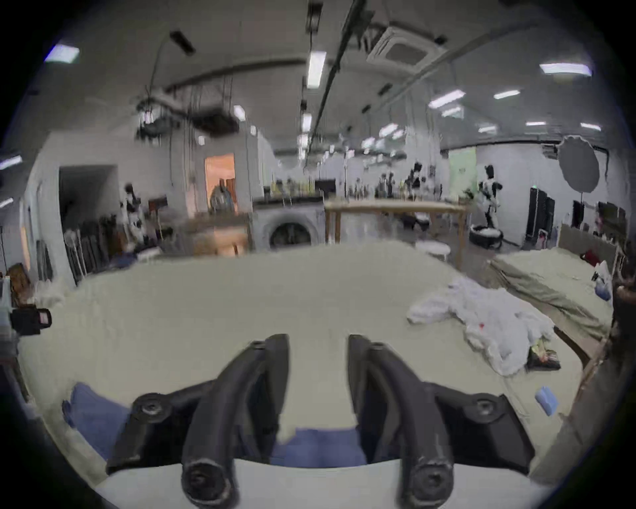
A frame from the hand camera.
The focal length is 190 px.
Prompt: How much extra depth does pixel x=379, y=165 have over pixel x=467, y=248, in meters? Return JSON.
Response: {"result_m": 4.93}

Prompt: I want to know how far pixel x=306, y=237 is from the camera. Report lengths in meters. Return JSON.
Response: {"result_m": 1.58}

Prompt: What's the distance from my viewpoint to pixel x=449, y=243, in meters? Return JSON.
Response: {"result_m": 3.02}

